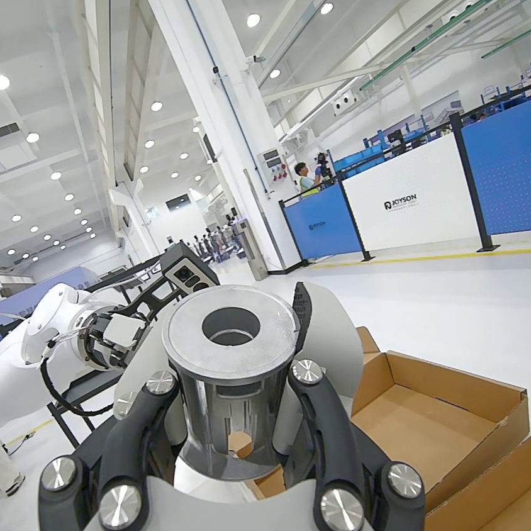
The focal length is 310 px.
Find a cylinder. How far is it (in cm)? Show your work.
Position in the image: (236, 331)
Opposite edges: (207, 475), (237, 285)
Size in the image = sqrt((237 - 207)**2 + (475 - 285)**2) = 192 px
Physical size ~ 6.8 cm
Distance from the camera = focal length * physical size / size in the image = 310 * 6.8 / 192 = 11.0 cm
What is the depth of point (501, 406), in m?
0.365
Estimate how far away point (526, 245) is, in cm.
214.1
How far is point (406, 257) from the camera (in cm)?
305.3
